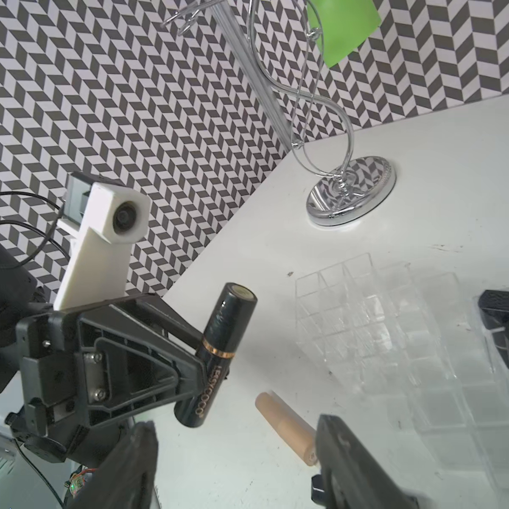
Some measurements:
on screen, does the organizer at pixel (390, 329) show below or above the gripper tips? above
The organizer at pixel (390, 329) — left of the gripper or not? no
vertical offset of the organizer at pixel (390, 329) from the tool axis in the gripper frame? down 9.4 cm
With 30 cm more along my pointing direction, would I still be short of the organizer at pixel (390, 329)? no
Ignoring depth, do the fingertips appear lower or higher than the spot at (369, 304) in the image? lower
